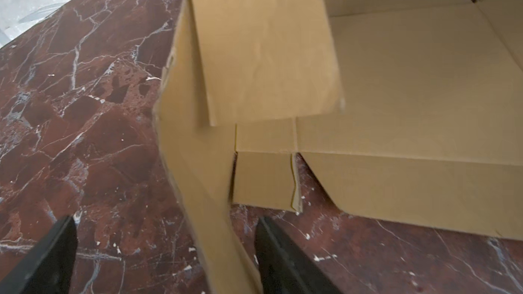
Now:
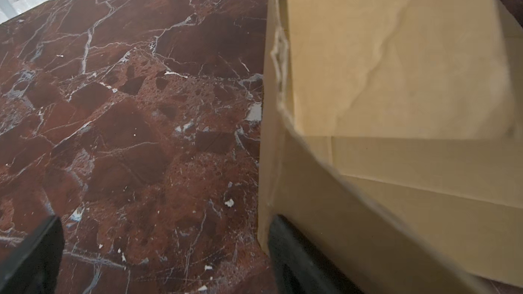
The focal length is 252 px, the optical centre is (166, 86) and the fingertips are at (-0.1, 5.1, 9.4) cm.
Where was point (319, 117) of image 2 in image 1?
[225, 109]
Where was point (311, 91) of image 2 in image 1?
[218, 90]
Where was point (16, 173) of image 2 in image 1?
[21, 188]
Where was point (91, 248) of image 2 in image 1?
[90, 246]
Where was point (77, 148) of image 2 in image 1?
[72, 159]
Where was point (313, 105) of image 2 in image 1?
[221, 101]
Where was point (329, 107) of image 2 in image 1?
[231, 101]
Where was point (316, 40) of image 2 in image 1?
[217, 48]
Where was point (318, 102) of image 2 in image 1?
[223, 98]
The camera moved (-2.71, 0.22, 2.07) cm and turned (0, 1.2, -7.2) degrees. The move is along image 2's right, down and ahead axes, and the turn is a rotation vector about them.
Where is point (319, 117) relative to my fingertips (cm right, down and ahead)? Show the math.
In image 1: (225, 109)
Lens distortion: small
With the camera's turn undone = (225, 109) rotated by (0, -1.2, 7.2) degrees = (216, 116)
Shift in x = 216 - 319 = -103 px
Pixels from centre = 216 - 166 = 50 px
Depth = (focal length · move right - pixels from centre · move ahead) / shift = (252 · (-2.71) - 50 · 2.07) / (-103) = (-682.92 - 103.5) / (-103) = -786.42 / (-103) = 7.6 cm
Right of the camera = (x - centre x) · depth / focal length = (319 - 166) · 7.6 / 252 = 4.6 cm
Down from the camera = (y - centre y) · depth / focal length = (117 - 86) · 7.6 / 252 = 0.9 cm
From the fingertips = (right, down, depth) - fingertips = (4.6, 0.9, 7.6) - (-0.1, 5.1, 9.4) = (4.7, -4.2, -1.8) cm
Between the fingers? no
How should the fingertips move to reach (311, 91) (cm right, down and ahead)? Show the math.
In image 1: (218, 90)
Lens distortion: small
With the camera's turn undone = (218, 90) rotated by (0, -1.2, 7.2) degrees = (212, 96)
Shift in x = 212 - 311 = -99 px
Pixels from centre = 212 - 166 = 46 px
Depth = (focal length · move right - pixels from centre · move ahead) / shift = (252 · (-2.71) - 46 · 2.07) / (-99) = (-682.92 - 95.22) / (-99) = -778.14 / (-99) = 7.9 cm
Right of the camera = (x - centre x) · depth / focal length = (311 - 166) · 7.9 / 252 = 4.5 cm
Down from the camera = (y - centre y) · depth / focal length = (91 - 86) · 7.9 / 252 = 0.2 cm
From the fingertips = (right, down, depth) - fingertips = (4.5, 0.2, 7.9) - (-0.1, 5.1, 9.4) = (4.6, -4.9, -1.5) cm
Between the fingers? no
